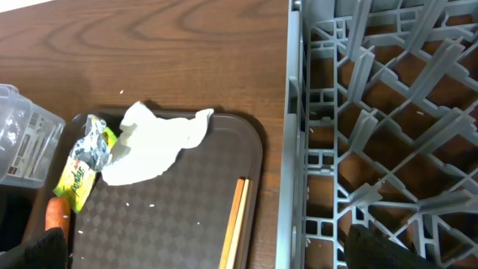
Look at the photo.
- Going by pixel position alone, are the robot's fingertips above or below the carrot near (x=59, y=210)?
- In the image, the robot's fingertips are below the carrot near (x=59, y=210).
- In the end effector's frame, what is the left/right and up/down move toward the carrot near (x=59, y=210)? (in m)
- Move 0.193 meters left and 0.147 meters down.
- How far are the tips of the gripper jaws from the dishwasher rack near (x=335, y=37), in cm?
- I'd put it at 29.2 centimeters.
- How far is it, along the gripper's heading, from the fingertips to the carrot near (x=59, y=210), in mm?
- 214 millimeters.
